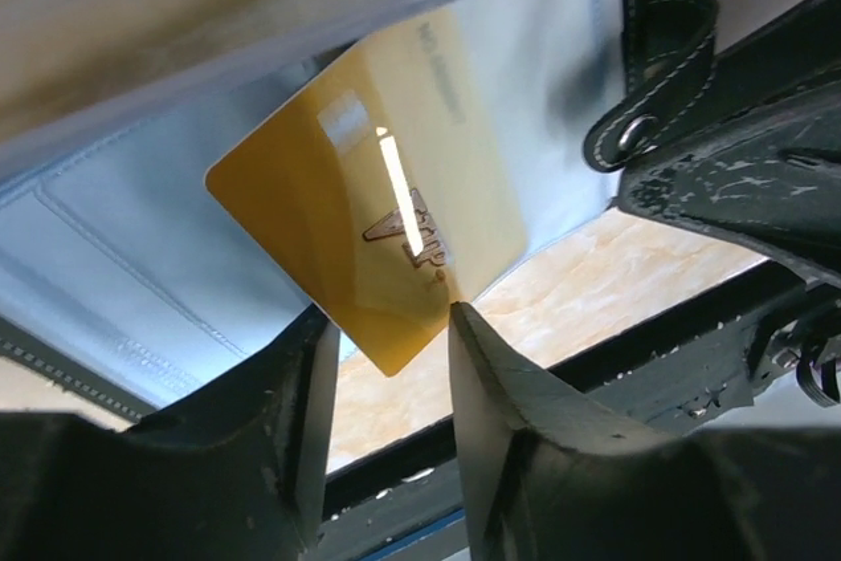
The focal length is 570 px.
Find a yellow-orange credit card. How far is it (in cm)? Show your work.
Location: (362, 186)
Edges: (295, 279), (481, 103)
Span in pixels = √((481 - 295)² + (279 - 103)²) = 256 px
True span ≈ 5.6 cm
Distance = focal length · true span / span in pixels = 570 · 5.6 / 256 = 12.5 cm
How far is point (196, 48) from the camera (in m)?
0.101
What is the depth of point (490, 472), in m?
0.073
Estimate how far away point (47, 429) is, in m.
0.034
